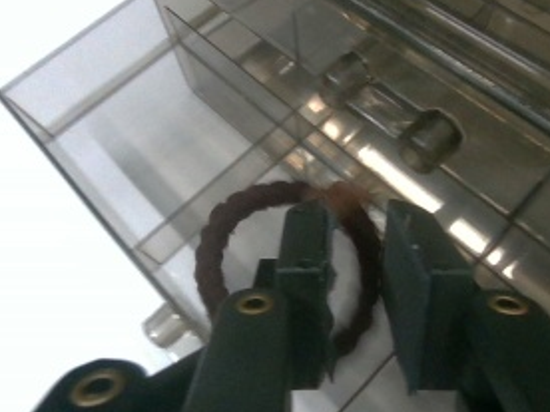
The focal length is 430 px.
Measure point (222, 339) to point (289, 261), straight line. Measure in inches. ~0.7 inches
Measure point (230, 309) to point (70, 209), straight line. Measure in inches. ~6.1 inches
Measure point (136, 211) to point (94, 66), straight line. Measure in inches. ~2.4 inches
